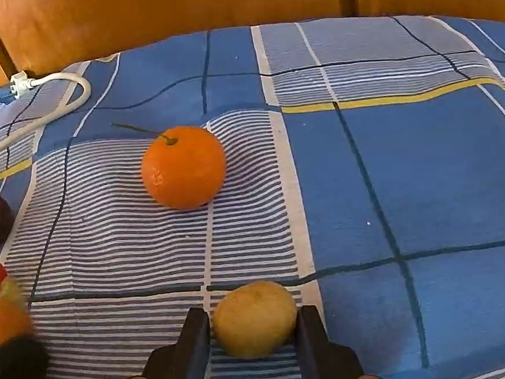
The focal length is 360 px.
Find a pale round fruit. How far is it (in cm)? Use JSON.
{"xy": [257, 316], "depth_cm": 10.9}
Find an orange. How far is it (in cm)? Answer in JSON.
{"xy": [183, 165], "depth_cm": 15.1}
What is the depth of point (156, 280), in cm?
14.5
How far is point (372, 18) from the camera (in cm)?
27.7
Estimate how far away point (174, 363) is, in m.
0.088
